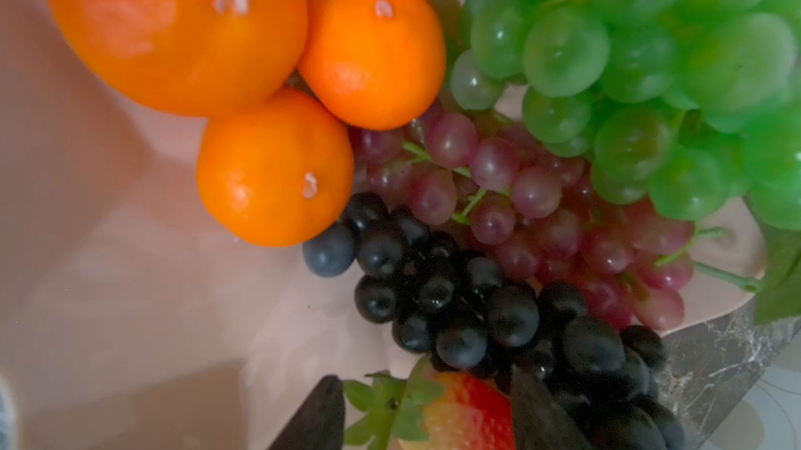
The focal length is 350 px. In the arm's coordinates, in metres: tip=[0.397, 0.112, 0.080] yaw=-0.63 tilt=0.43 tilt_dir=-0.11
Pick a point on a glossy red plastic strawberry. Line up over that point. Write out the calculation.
Glossy red plastic strawberry: pixel (460, 439)
Spot straight below the gripper: (391, 323)
Gap right in the picture ≈ 0.017 m
Gap up in the picture ≈ -0.031 m
Picture right, in the arm's axes = (cos(yaw), sin(yaw)) = (cos(-0.63), sin(-0.63)) = (0.808, -0.589)
Picture up, in the arm's axes = (-sin(yaw), cos(yaw)) = (0.589, 0.808)
Move = gap right × picture right + gap up × picture up = 0.017 × (0.808, -0.589) + (-0.031) × (0.589, 0.808) = (-0.005, -0.035) m
Target = tip + move = (0.397, 0.112) + (-0.005, -0.035) = (0.392, 0.077) m
Length of the move = √((-0.005)² + (-0.035)²) = 0.035 m
Lined up before moving (within 0.02 m)? 0.035 ≥ 0.02, so no
